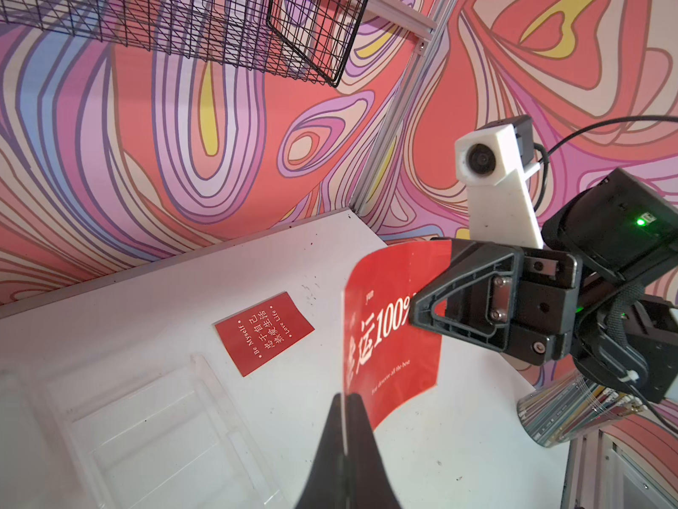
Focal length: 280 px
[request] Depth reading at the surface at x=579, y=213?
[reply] 0.223 metres
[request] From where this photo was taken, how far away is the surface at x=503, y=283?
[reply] 0.189 metres
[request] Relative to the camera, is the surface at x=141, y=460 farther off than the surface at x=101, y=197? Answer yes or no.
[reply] no
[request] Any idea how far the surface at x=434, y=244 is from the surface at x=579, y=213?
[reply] 0.151 metres
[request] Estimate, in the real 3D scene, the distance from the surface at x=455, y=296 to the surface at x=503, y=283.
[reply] 0.032 metres
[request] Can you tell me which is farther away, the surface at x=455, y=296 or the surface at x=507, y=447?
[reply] the surface at x=507, y=447
